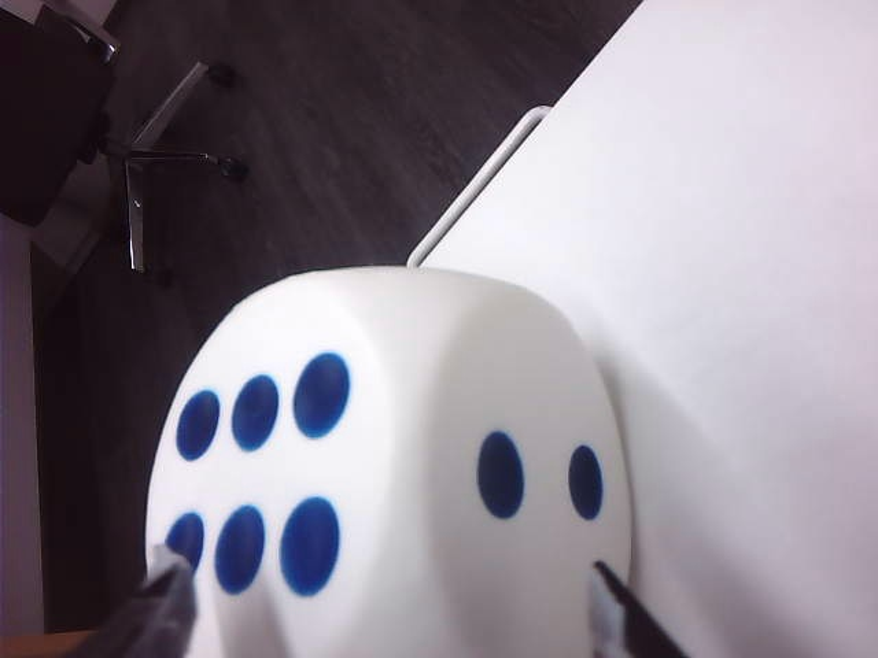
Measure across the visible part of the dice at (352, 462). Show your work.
True size: about 11.0 cm
Endpoints: (155, 462), (623, 462)
Apparent size = 623 - 155 = 468 px
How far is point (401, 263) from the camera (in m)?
1.218
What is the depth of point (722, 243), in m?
0.159
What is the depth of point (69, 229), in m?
2.195
